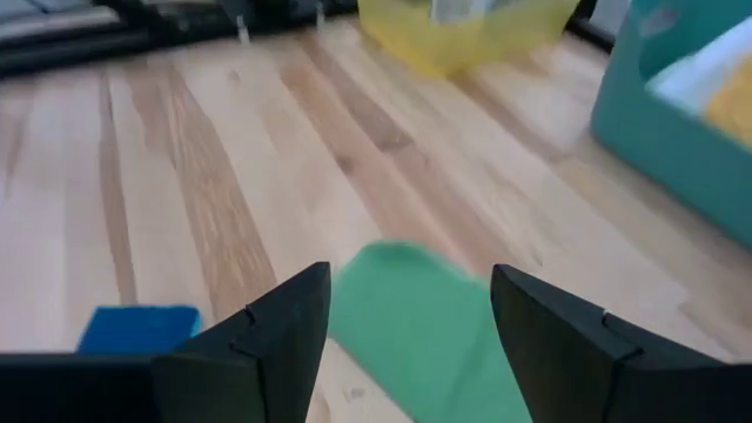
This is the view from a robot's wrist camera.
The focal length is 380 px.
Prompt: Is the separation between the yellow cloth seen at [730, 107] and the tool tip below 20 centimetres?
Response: No

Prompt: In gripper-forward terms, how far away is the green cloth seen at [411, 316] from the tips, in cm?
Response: 12.1

